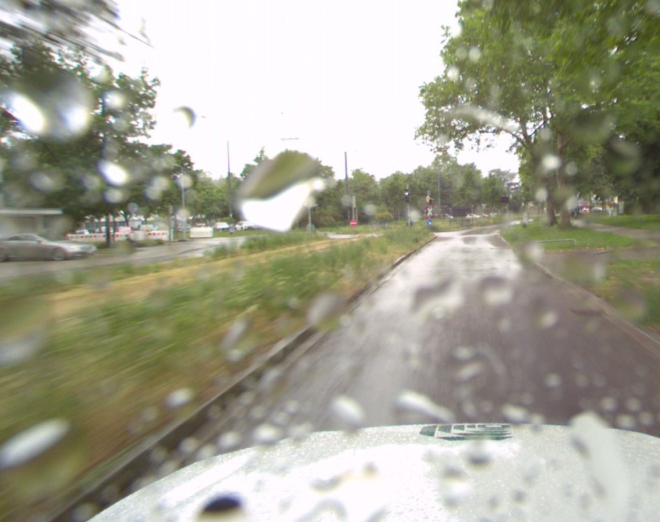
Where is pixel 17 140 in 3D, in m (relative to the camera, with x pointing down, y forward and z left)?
(-7.59, 39.56, 18.68)

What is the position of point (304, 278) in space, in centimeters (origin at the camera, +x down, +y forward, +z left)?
(26, 926, 29)

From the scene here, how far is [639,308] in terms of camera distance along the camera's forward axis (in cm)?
714

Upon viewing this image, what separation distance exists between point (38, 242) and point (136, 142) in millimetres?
16400

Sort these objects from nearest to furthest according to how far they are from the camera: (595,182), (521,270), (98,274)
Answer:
(521,270), (98,274), (595,182)

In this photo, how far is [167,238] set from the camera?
2262 inches

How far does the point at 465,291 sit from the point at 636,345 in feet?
16.9

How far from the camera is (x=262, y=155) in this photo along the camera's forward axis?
66966mm

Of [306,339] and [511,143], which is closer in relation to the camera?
[306,339]

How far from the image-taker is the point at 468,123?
35.8m

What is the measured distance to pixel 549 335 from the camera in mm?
6601

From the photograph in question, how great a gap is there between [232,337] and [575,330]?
4.16 m

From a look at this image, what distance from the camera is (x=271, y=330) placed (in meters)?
7.16

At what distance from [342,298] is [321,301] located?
2.61ft

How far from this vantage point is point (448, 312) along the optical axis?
8.67m

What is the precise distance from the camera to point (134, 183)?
124 feet

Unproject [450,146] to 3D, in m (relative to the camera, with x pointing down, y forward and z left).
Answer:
(-7.41, 35.28, -8.04)

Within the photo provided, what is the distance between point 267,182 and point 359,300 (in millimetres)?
57357

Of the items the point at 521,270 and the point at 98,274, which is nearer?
the point at 521,270

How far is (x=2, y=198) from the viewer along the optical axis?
136ft

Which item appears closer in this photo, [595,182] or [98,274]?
[98,274]

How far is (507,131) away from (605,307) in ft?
92.1

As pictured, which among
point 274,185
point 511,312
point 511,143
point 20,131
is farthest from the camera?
point 274,185
